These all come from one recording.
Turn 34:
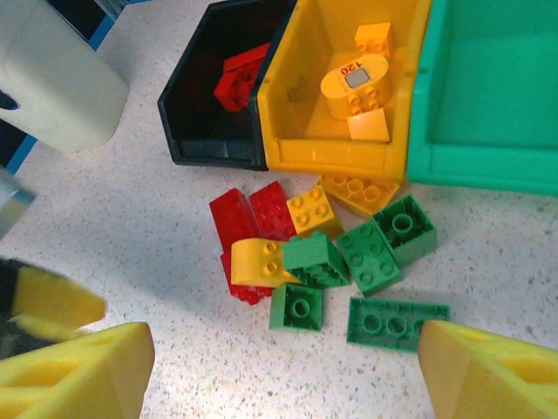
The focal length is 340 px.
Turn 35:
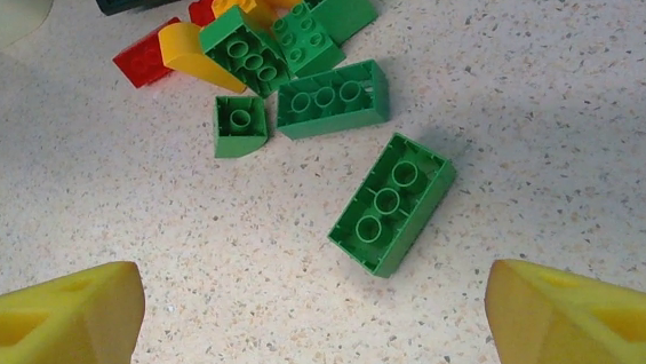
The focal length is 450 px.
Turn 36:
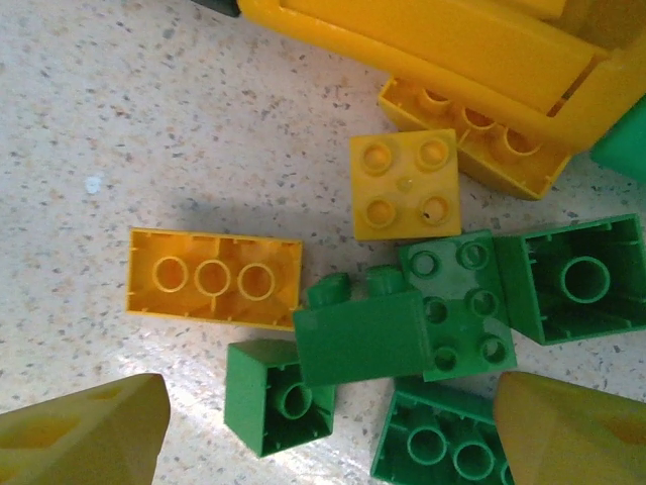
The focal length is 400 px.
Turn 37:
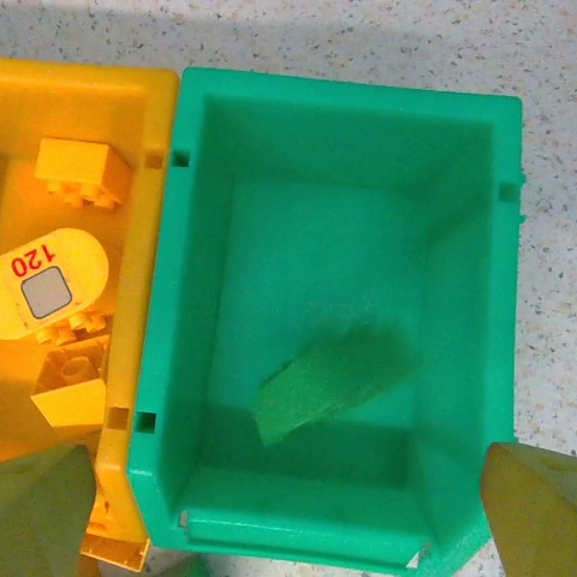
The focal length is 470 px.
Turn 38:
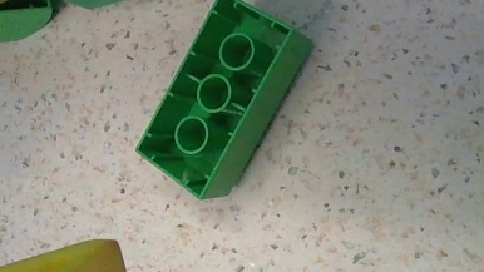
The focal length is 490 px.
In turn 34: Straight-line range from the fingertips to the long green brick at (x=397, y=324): 0.159 m.
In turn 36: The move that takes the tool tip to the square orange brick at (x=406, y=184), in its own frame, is 0.022 m to the right, 0.038 m up and 0.043 m forward.
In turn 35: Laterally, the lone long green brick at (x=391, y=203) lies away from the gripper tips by 0.041 m to the right.
